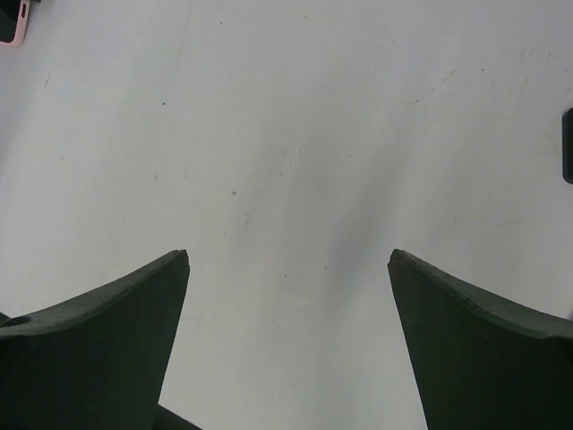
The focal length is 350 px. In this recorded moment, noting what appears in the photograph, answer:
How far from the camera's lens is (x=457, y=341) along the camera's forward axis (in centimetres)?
8.9

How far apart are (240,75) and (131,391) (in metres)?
0.379

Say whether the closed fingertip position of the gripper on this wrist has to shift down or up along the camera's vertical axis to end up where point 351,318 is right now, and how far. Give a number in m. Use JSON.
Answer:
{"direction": "down", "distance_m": 0.082}

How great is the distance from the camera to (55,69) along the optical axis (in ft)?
1.594

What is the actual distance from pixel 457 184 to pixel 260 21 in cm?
29.0

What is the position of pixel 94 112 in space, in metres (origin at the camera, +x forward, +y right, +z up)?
(0.460, -0.260, 0.139)

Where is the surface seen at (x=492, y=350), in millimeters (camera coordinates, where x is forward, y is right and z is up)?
(74, 43, -28)

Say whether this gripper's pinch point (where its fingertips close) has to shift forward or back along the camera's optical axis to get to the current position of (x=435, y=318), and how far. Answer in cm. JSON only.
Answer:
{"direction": "back", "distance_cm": 4.7}

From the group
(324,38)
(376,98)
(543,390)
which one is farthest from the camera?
(324,38)

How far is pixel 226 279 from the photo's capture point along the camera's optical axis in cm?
38.2

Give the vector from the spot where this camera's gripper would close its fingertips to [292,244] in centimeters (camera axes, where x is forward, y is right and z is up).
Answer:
(21.9, 0.3, -1.1)

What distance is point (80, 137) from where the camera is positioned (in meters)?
0.461

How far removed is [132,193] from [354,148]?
27.3 centimetres

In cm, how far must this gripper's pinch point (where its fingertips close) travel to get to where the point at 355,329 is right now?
22.1

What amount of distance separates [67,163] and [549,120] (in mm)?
554

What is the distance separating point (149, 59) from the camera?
447mm

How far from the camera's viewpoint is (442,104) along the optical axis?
1.135 ft

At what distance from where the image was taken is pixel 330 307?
34.9 centimetres

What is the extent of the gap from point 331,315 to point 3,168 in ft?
1.633

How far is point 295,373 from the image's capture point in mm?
350

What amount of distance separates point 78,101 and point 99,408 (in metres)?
0.499

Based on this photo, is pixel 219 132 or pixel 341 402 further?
pixel 219 132

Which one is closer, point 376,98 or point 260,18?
point 376,98

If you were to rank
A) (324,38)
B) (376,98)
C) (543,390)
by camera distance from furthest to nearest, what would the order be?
(324,38)
(376,98)
(543,390)

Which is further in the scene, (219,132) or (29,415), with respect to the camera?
(219,132)

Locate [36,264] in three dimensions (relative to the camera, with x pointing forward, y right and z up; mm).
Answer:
(454, -333, -62)

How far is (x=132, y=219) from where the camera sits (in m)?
0.424
